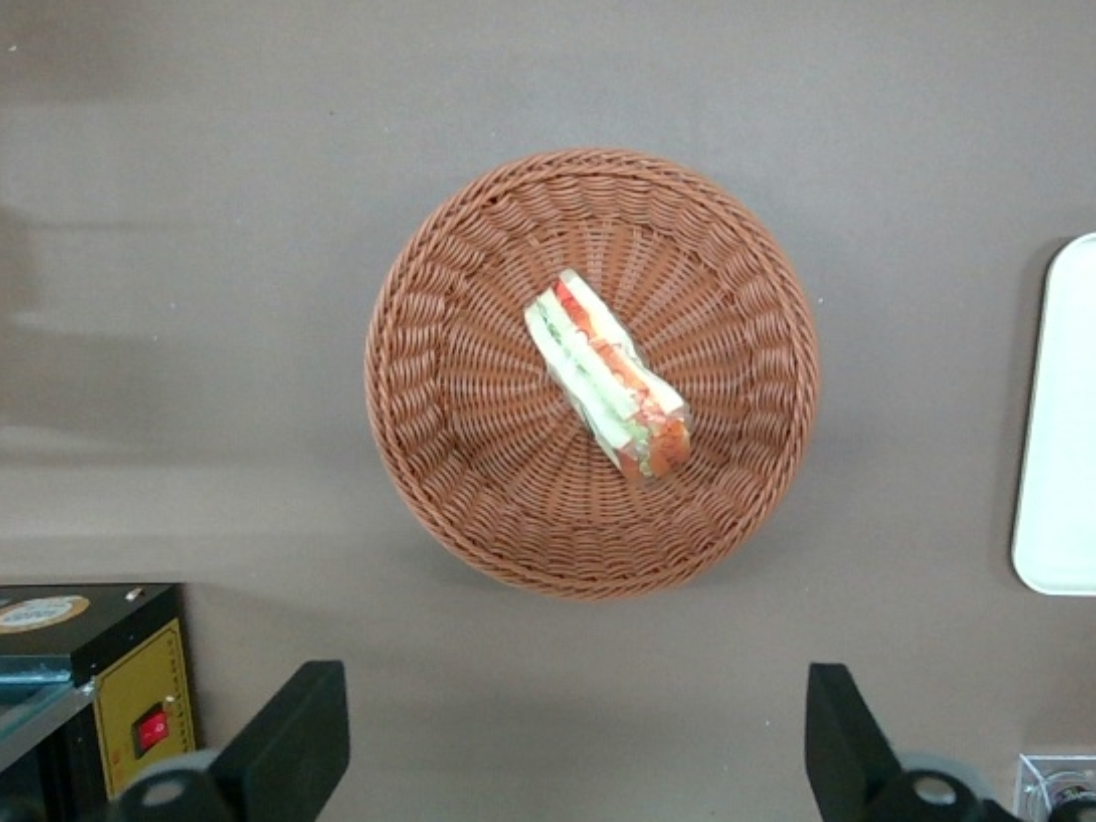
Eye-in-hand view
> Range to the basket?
Around 543 millimetres
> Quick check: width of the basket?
Around 290 millimetres
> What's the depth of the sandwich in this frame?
Around 456 millimetres
